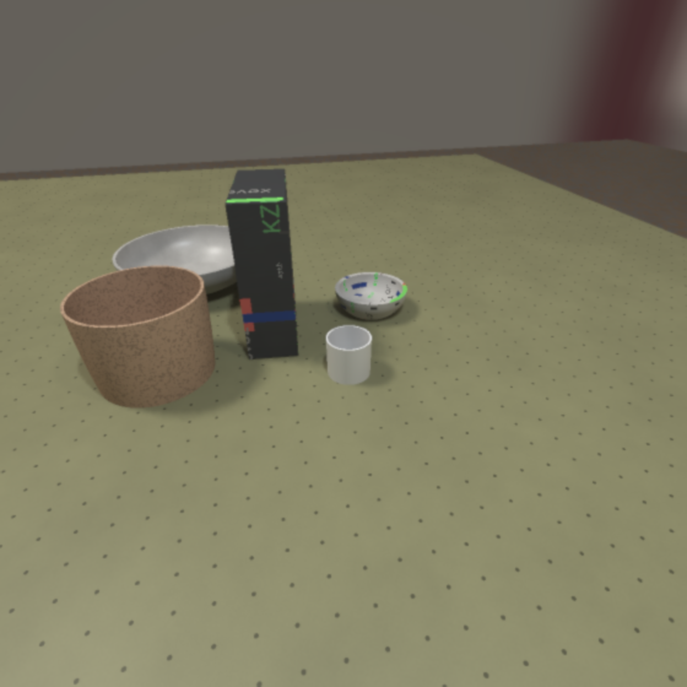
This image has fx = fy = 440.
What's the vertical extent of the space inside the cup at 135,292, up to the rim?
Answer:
Around 6.0 centimeters
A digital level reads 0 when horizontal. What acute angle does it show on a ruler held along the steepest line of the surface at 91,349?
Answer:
Around 88 degrees
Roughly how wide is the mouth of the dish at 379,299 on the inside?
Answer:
Around 5.5 centimeters
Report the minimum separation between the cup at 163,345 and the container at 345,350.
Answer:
Around 8.0 centimeters
